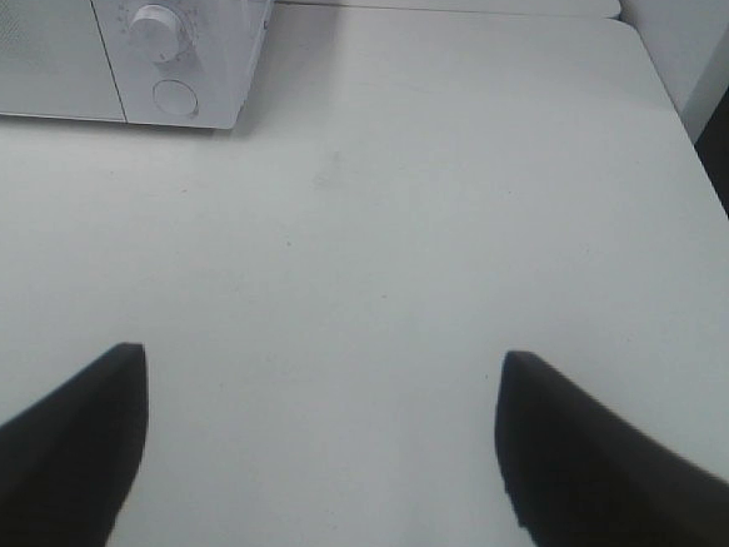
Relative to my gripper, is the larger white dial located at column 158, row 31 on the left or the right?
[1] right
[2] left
2

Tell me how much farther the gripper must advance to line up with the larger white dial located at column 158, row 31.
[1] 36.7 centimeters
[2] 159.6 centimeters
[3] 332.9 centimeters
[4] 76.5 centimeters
1

